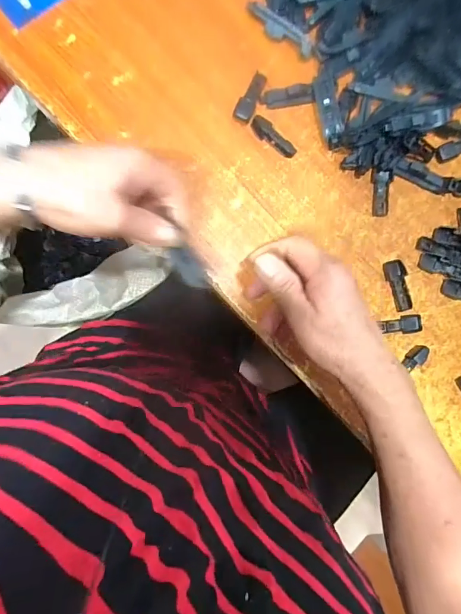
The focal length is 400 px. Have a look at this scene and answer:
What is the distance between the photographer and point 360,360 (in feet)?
0.90

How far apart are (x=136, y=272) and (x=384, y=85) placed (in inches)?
13.04

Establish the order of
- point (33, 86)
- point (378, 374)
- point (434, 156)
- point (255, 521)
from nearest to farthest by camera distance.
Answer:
point (255, 521), point (378, 374), point (33, 86), point (434, 156)

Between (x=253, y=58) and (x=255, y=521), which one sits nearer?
(x=255, y=521)

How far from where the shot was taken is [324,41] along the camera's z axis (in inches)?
15.51

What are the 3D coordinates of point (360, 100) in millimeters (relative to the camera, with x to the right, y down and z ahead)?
(130, -207, 399)

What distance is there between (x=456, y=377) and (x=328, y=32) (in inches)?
14.43

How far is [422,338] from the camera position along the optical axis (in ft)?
1.31

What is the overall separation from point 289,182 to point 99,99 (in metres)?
0.20

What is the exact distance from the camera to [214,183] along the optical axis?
0.38 metres

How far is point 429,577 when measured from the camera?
0.26m

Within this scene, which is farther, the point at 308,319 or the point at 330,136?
the point at 330,136

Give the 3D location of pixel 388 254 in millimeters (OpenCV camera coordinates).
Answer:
(159, -53, 398)

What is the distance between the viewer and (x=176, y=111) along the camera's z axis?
0.38 meters

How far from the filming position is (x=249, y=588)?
0.632 feet

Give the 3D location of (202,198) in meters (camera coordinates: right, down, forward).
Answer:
(-0.027, -0.104, 0.380)

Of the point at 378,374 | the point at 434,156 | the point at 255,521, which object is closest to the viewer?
the point at 255,521

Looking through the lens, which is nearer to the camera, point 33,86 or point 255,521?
point 255,521

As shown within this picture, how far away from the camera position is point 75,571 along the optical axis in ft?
0.46

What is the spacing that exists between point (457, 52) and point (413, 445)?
37.2 centimetres

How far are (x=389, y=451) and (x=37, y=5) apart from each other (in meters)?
0.49

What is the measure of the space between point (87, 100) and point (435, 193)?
0.35 meters

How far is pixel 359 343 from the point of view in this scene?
27.7 cm
